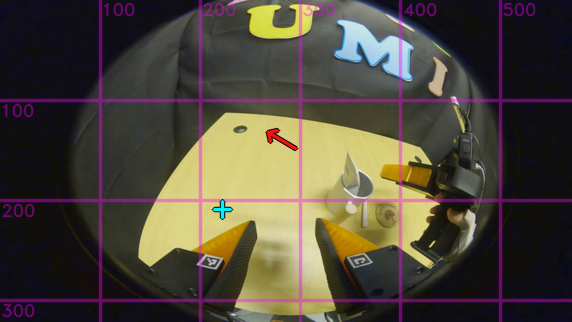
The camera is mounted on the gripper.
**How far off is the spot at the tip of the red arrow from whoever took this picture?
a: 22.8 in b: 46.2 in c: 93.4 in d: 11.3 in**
a

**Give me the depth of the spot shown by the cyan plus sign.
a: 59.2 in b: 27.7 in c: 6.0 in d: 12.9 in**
d

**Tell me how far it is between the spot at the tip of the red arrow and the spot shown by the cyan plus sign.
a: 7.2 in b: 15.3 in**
b

